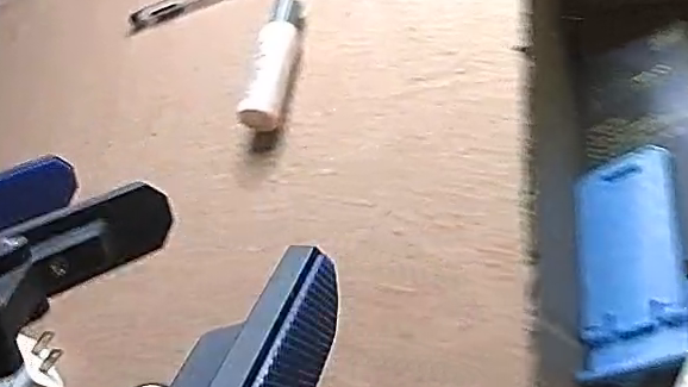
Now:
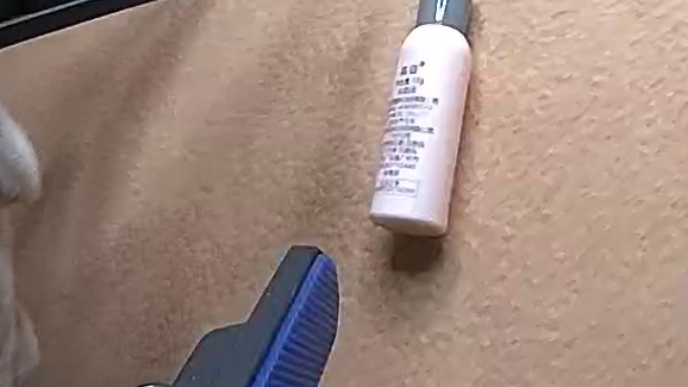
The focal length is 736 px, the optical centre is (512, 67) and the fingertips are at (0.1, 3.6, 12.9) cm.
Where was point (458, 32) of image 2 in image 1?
[291, 25]
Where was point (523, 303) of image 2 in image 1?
[315, 156]
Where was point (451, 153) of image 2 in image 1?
[283, 84]
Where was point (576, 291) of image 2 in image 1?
[341, 146]
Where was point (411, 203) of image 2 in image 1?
[255, 103]
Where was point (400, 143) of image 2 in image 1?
[253, 76]
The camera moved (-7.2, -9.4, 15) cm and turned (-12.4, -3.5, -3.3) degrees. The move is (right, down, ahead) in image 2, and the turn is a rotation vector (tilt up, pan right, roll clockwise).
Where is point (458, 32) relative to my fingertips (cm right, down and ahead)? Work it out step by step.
In image 1: (291, 25)
Lens distortion: small
Corrected for the turn = (291, 25) rotated by (12.4, 3.5, 3.3) degrees = (339, -149)
Disparity in y = -149 − 32 = -181 px
Pixels from centre = -149 − 67 = -216 px
Depth = (focal length × move down − pixels from centre × move ahead) / disparity = (736 × (-9.4) − (-216) × 15) / (-181) = (-6918.4 − (-3240)) / (-181) = -3678.4 / (-181) = 20.3 cm
Right of the camera = (x − centre x) × depth / focal length = (458 − 512) × 20.3 / 736 = -1.5 cm
Down from the camera = (y − centre y) × depth / focal length = (32 − 67) × 20.3 / 736 = -1.0 cm
Offset = (right, down, depth) − fingertips = (-1.5, -1.0, 20.3) − (0.1, 3.6, 12.9) = (-1.6, -4.6, 7.4) cm
Between the fingers? no
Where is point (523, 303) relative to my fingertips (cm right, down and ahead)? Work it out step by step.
In image 1: (315, 156)
Lens distortion: small
Corrected for the turn = (315, 156) rotated by (12.4, 3.5, 3.3) degrees = (363, -14)
Disparity in y = -14 − 303 = -317 px
Pixels from centre = -14 − 67 = -81 px
Depth = (focal length × move down − pixels from centre × move ahead) / disparity = (736 × (-9.4) − (-81) × 15) / (-317) = (-6918.4 − (-1215)) / (-317) = -5703.4 / (-317) = 18.0 cm
Right of the camera ≈ 0.3 cm
Down from the camera ≈ 6.0 cm
Offset = (right, down, depth) − fingertips = (0.3, 6.0, 18.0) − (0.1, 3.6, 12.9) = (0.2, 2.4, 5.1) cm
Between the fingers? no
